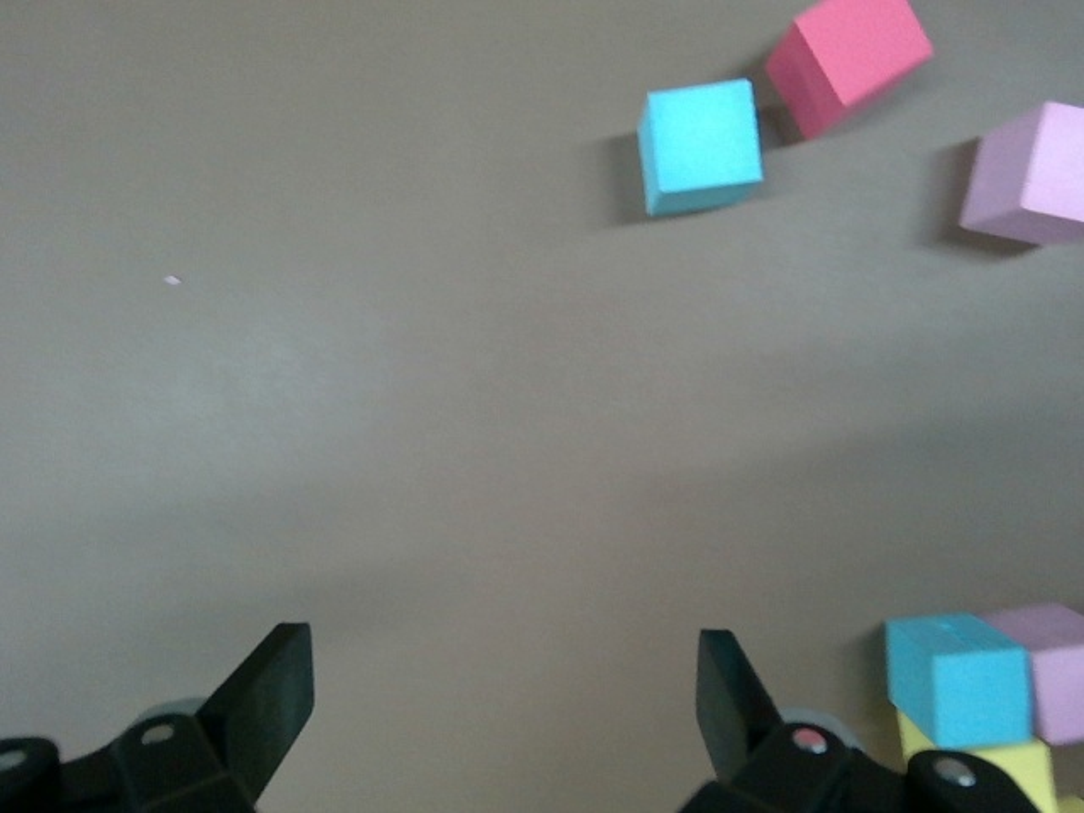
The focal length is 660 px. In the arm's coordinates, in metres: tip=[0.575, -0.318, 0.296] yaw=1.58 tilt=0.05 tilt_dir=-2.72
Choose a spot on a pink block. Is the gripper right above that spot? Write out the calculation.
Pink block: at (1025, 195)
Going straight down, the gripper lands at: (542, 483)
Gap right in the image ≈ 0.292 m
Gap up in the image ≈ 0.177 m
Image right, in the arm's axes = (cos(yaw), sin(yaw)) = (cos(1.58), sin(1.58)) = (-0.009, 1.000)
Image up, in the arm's axes = (-sin(yaw), cos(yaw)) = (-1.000, -0.009)
Move = gap right × image right + gap up × image up = 0.292 × (-0.009, 1.000) + 0.177 × (-1.000, -0.009) = (-0.180, 0.290) m
Goal = tip + move = (0.575, -0.318) + (-0.180, 0.290) = (0.395, -0.028) m
Distance to move = √((-0.180)² + 0.290²) = 0.341 m
Lined up (within 0.02 m)? 0.341 ≥ 0.02, so no
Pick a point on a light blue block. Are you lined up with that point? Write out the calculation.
Light blue block: at (957, 673)
Going straight down, the gripper lands at: (542, 483)
Gap right in the image ≈ 0.260 m
Gap up in the image ≈ -0.114 m
Image right, in the arm's axes = (cos(yaw), sin(yaw)) = (cos(1.58), sin(1.58)) = (-0.009, 1.000)
Image up, in the arm's axes = (-sin(yaw), cos(yaw)) = (-1.000, -0.009)
Move = gap right × image right + gap up × image up = 0.260 × (-0.009, 1.000) + (-0.114) × (-1.000, -0.009) = (0.112, 0.261) m
Goal = tip + move = (0.575, -0.318) + (0.112, 0.261) = (0.687, -0.057) m
Distance to move = √(0.112² + 0.261²) = 0.284 m
Lined up (within 0.02 m)? 0.284 ≥ 0.02, so no
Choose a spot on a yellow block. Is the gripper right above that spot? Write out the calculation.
Yellow block: at (1025, 761)
Going straight down, the gripper lands at: (542, 483)
Gap right in the image ≈ 0.300 m
Gap up in the image ≈ -0.170 m
Image right, in the arm's axes = (cos(yaw), sin(yaw)) = (cos(1.58), sin(1.58)) = (-0.009, 1.000)
Image up, in the arm's axes = (-sin(yaw), cos(yaw)) = (-1.000, -0.009)
Move = gap right × image right + gap up × image up = 0.300 × (-0.009, 1.000) + (-0.170) × (-1.000, -0.009) = (0.167, 0.302) m
Goal = tip + move = (0.575, -0.318) + (0.167, 0.302) = (0.742, -0.016) m
Distance to move = √(0.167² + 0.302²) = 0.345 m
Lined up (within 0.02 m)? 0.345 ≥ 0.02, so no
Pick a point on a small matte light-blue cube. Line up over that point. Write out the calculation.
Small matte light-blue cube: at (698, 131)
Going straight down, the gripper lands at: (542, 483)
Gap right in the image ≈ 0.098 m
Gap up in the image ≈ 0.219 m
Image right, in the arm's axes = (cos(yaw), sin(yaw)) = (cos(1.58), sin(1.58)) = (-0.009, 1.000)
Image up, in the arm's axes = (-sin(yaw), cos(yaw)) = (-1.000, -0.009)
Move = gap right × image right + gap up × image up = 0.098 × (-0.009, 1.000) + 0.219 × (-1.000, -0.009) = (-0.220, 0.096) m
Goal = tip + move = (0.575, -0.318) + (-0.220, 0.096) = (0.355, -0.222) m
Distance to move = √((-0.220)² + 0.096²) = 0.240 m
Lined up already (within 0.02 m)? 0.240 ≥ 0.02, so no
